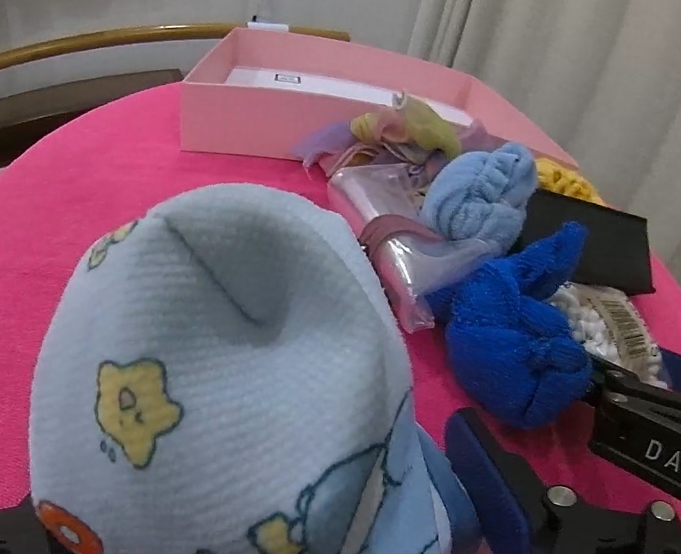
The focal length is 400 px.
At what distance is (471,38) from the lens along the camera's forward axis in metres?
1.198

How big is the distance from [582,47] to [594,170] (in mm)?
369

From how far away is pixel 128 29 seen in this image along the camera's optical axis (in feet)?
2.437

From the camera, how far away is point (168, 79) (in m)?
1.079

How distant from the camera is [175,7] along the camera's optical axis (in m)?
1.010

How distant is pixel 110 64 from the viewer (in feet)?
3.364

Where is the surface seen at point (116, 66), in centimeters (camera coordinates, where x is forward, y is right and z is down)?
(104.1, -68.3, -68.4)

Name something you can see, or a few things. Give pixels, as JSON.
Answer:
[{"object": "black flat pouch", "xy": [604, 247]}, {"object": "printed cloth", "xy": [222, 402]}, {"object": "dark blue terry cloth", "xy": [519, 350]}, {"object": "clear zip pouch", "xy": [387, 235]}, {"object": "light blue cloth", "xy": [484, 199]}, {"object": "open pink cardboard box", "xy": [300, 111]}]

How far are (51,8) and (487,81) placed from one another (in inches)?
55.19

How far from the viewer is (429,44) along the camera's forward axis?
1.514m

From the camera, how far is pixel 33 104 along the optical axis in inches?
34.11

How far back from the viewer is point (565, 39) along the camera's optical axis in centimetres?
94.2

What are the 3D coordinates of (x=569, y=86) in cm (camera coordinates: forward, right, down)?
(99.2, 69.1, -56.9)
